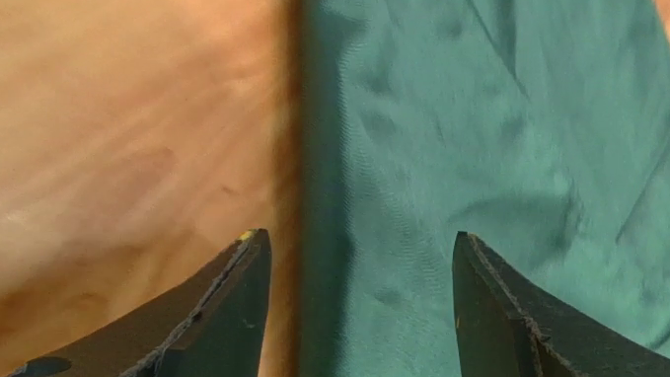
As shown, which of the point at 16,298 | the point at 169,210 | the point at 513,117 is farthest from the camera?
the point at 513,117

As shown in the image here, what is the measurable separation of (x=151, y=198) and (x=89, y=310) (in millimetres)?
28

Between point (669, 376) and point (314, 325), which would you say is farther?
point (314, 325)

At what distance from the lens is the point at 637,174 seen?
0.323m

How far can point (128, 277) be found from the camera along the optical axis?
149mm

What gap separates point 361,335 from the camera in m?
0.179

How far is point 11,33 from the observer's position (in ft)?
0.445

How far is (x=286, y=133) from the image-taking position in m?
0.180

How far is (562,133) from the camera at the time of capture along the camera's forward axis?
0.277 metres

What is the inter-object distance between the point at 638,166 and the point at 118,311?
274 millimetres

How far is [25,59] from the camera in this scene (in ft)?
0.450

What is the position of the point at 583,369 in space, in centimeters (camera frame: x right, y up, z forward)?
(2.8, -2.0, 7.2)

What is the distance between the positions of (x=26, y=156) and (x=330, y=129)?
7.7 cm

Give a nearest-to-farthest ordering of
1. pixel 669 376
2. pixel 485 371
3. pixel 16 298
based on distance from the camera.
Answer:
pixel 669 376, pixel 485 371, pixel 16 298

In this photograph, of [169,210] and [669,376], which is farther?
[169,210]

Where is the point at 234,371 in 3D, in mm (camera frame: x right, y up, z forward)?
(-16, -29, 104)

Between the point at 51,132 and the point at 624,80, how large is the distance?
27.9 cm

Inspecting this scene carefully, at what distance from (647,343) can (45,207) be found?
0.280 meters

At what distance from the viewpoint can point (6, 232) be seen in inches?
5.24

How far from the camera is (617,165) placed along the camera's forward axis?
0.307m

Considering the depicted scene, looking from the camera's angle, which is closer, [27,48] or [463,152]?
[27,48]

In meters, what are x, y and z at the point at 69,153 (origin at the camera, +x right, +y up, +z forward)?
(-0.058, 0.008, 0.142)

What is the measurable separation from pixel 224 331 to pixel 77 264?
0.196 feet
